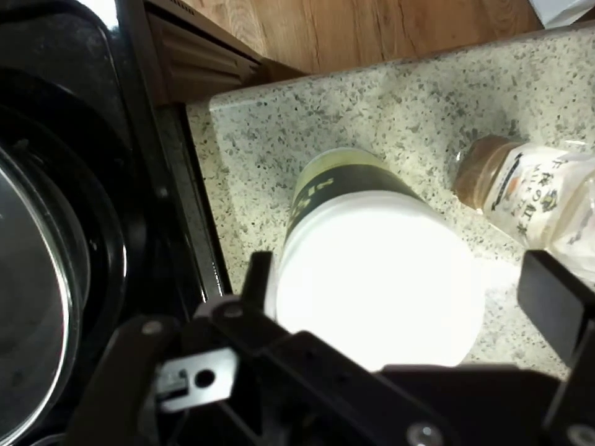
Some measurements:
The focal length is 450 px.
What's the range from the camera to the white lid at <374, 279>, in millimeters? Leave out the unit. 180
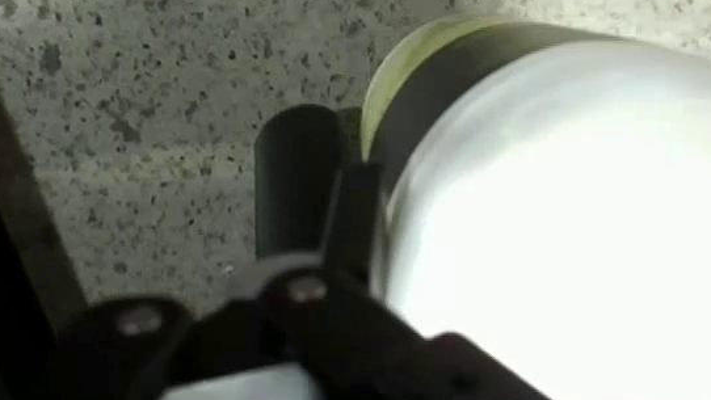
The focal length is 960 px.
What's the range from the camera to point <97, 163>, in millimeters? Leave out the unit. 405
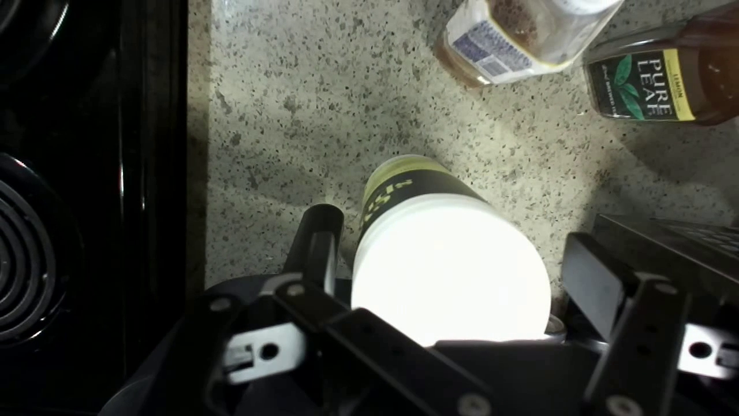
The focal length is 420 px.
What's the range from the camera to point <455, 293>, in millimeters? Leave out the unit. 178
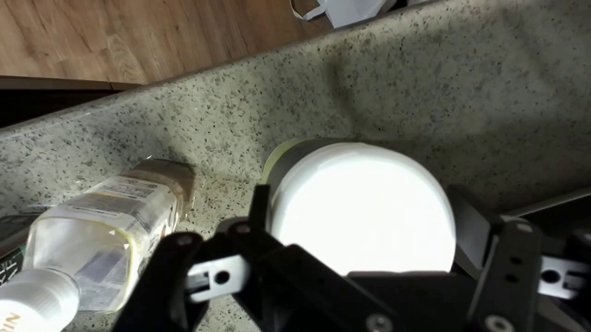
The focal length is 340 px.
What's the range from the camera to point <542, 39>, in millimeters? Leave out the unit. 354
